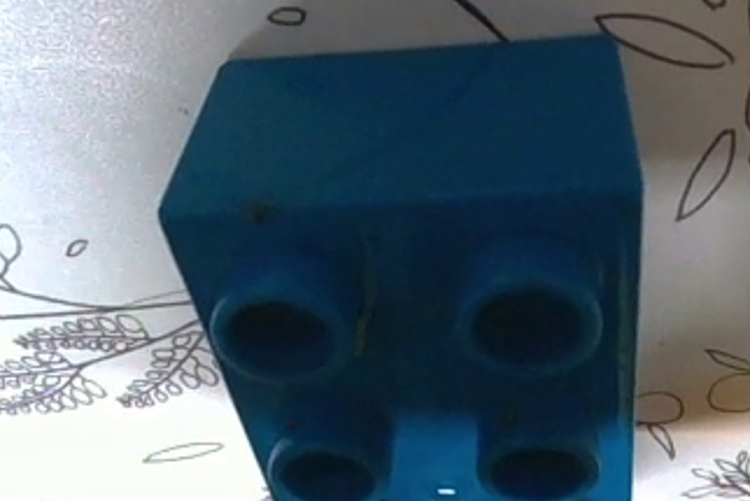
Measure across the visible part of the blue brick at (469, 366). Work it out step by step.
Real size ~ 2.9 cm
Edges: (227, 382), (632, 356)
Apparent size = sqrt((632 - 227)**2 + (382 - 356)**2) = 406 px
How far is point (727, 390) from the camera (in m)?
0.097
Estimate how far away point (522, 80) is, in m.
0.066
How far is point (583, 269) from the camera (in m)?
0.056
